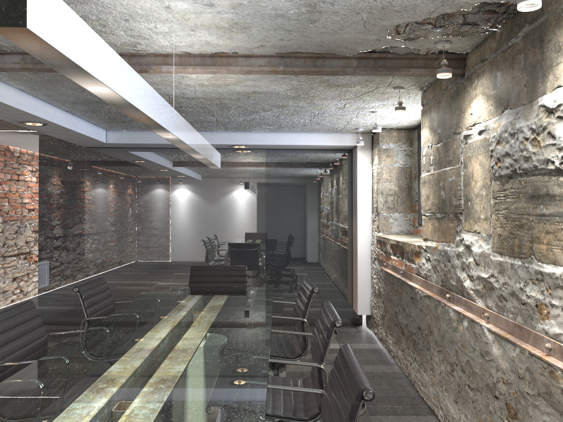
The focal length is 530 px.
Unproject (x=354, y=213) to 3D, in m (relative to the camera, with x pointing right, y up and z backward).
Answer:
(0.81, -0.03, -5.89)

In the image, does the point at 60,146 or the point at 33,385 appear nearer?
the point at 33,385

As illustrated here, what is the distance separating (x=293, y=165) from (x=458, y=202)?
328cm

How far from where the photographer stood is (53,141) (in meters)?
6.06

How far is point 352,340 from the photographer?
5.36 metres

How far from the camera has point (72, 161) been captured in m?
6.07

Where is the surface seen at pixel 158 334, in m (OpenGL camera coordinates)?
(-0.58, -0.59, -2.52)

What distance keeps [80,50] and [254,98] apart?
281 cm

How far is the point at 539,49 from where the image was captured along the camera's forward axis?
2.02m

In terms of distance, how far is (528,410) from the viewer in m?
2.11

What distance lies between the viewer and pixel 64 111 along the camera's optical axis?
4.55 metres

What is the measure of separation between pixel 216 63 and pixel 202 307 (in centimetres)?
144

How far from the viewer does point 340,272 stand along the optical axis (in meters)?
6.06

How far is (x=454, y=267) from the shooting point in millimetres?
2973

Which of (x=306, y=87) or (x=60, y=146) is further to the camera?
(x=60, y=146)

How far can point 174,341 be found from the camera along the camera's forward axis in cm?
240

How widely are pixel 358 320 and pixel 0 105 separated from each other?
420cm

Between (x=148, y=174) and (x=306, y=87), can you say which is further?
(x=148, y=174)

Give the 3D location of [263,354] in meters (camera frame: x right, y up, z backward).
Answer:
(-0.07, -0.59, -2.18)

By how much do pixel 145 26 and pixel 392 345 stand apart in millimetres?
3369

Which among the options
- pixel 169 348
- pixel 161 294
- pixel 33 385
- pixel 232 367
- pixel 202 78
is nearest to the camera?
pixel 33 385

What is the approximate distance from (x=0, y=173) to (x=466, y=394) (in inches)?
184

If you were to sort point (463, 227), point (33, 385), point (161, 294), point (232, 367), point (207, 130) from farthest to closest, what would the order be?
point (207, 130)
point (161, 294)
point (463, 227)
point (232, 367)
point (33, 385)
